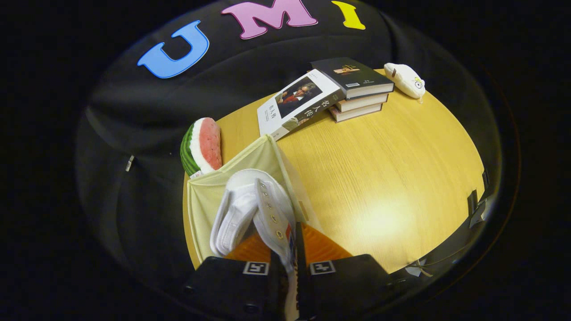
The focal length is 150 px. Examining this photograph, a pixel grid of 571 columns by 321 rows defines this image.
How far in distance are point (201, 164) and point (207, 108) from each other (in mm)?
404

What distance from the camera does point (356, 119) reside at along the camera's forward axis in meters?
0.383

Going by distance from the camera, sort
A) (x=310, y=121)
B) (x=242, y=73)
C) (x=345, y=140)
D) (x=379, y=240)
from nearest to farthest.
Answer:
(x=379, y=240) < (x=345, y=140) < (x=310, y=121) < (x=242, y=73)

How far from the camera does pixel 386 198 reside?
0.269 metres

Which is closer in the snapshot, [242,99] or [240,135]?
[240,135]

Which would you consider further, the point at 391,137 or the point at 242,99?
the point at 242,99

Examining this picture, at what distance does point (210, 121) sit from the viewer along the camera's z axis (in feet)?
1.523

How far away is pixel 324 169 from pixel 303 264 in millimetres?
294

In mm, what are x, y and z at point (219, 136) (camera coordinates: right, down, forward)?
(-263, -129, 499)

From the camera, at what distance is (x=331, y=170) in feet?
1.122

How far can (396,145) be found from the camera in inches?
12.21

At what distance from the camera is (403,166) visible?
0.926 ft

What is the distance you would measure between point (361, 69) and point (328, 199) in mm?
456

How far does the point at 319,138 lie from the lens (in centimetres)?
39.2

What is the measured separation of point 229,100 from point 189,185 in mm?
556

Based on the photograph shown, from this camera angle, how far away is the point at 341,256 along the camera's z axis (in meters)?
0.077

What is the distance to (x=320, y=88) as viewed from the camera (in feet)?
1.065

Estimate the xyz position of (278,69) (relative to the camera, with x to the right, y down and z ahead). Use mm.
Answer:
(-51, -502, 519)

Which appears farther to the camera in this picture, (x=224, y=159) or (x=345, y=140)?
(x=224, y=159)

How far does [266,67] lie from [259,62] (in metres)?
0.045

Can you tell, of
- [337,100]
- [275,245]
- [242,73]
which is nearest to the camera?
[275,245]

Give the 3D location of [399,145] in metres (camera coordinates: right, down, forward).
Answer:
(0.294, -0.064, 0.307)

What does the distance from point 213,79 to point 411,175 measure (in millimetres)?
796
